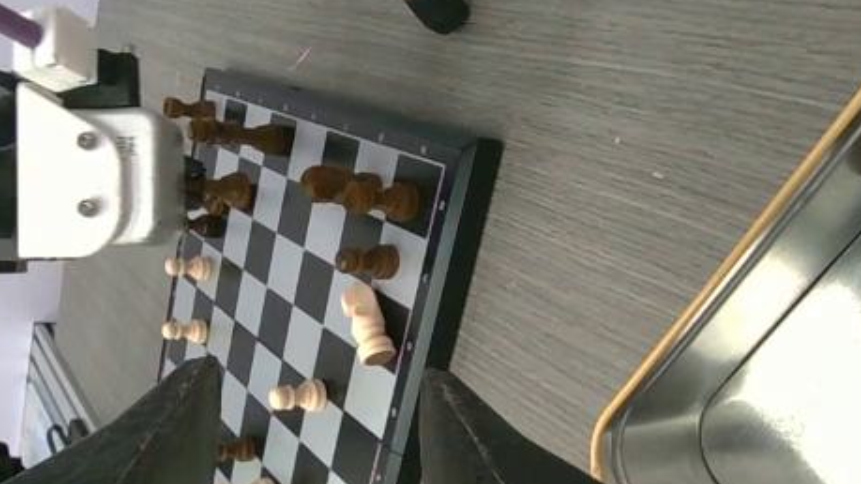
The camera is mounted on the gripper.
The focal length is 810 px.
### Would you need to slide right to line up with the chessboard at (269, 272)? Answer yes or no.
no

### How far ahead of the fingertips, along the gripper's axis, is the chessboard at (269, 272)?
Around 0.220 meters forward.

